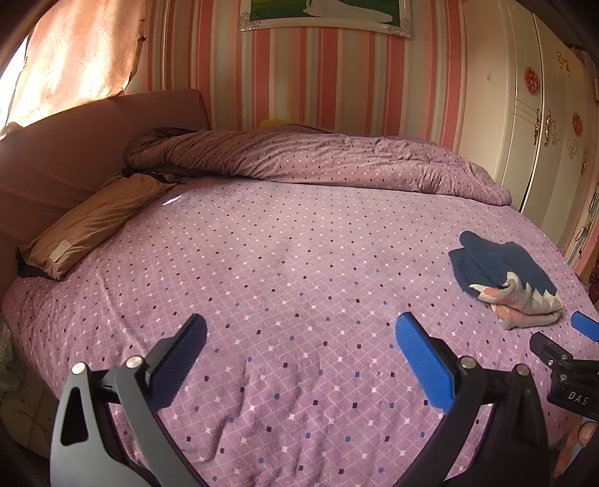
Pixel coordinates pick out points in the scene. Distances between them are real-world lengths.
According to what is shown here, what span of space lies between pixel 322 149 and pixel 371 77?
109.6 centimetres

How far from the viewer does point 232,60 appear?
1.40m

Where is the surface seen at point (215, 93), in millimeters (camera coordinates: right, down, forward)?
(-729, -1320, 1584)

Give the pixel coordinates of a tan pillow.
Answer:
(90, 221)

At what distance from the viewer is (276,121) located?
164.3cm

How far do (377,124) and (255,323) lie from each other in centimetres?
180.3

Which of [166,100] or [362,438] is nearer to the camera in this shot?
[362,438]

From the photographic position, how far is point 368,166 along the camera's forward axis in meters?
0.90

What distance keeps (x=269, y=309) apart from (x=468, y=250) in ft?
1.64

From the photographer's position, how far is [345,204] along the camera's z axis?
773 mm

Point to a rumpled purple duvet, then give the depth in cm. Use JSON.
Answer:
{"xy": [318, 157], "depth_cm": 91.0}

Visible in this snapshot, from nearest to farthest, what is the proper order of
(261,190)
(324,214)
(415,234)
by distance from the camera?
1. (415,234)
2. (324,214)
3. (261,190)

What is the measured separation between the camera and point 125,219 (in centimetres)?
66.7

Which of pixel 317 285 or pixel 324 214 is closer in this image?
pixel 317 285

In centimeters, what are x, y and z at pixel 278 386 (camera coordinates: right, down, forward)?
(-3.0, 19.4, 27.9)

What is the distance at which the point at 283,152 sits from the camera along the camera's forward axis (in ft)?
3.02

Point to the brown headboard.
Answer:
(75, 142)

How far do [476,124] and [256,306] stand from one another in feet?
6.49

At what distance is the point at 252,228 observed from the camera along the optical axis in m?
0.64

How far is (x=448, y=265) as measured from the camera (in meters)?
0.51
